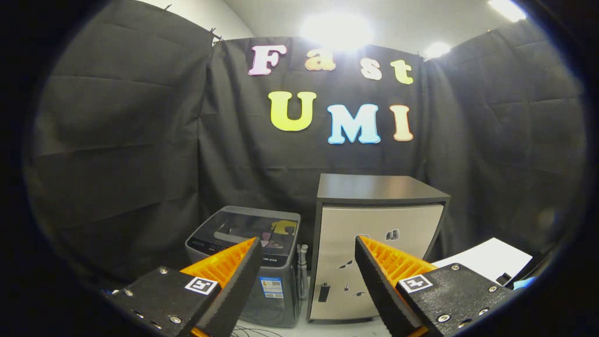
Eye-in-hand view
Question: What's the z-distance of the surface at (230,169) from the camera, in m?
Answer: Roughly 1.194 meters.

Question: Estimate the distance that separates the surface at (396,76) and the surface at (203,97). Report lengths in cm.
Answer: Estimated: 142.8 centimeters.

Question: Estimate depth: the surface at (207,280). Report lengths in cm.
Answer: Estimated at 7.1 centimeters.

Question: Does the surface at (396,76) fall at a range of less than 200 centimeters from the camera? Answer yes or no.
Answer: yes

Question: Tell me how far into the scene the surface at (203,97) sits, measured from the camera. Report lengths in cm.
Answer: The depth is 106.5 centimeters.

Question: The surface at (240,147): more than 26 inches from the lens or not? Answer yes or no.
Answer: yes

